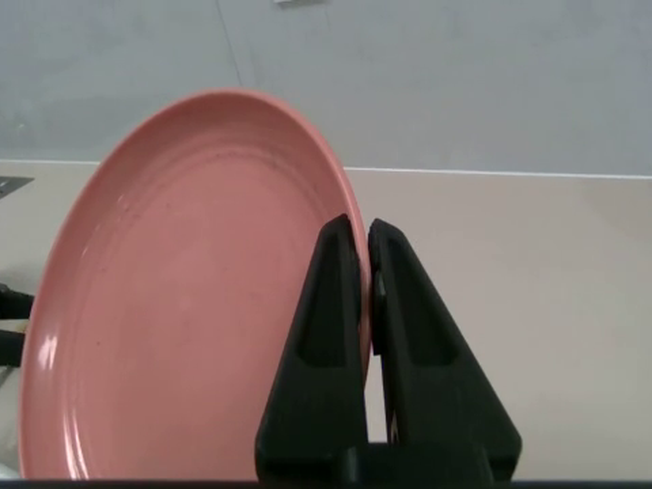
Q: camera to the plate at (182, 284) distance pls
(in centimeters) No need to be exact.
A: Approx. 17 cm
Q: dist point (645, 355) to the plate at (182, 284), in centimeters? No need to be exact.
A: Approx. 40 cm
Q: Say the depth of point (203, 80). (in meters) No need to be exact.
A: Approx. 0.78 m
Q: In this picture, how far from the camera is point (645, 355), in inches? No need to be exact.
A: Approx. 15 in
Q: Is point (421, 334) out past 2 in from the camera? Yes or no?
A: Yes
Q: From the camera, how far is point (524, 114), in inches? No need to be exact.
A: Approx. 24 in
